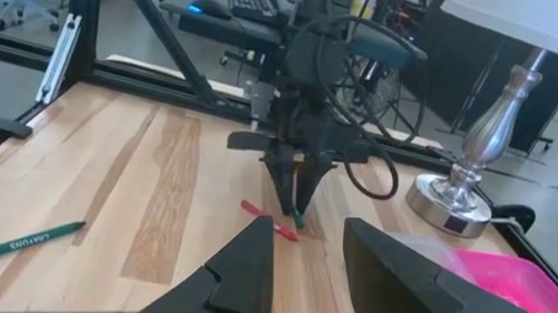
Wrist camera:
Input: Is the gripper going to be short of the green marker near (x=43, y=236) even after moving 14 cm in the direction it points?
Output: yes
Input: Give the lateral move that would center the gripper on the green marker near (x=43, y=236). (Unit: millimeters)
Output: left: 221
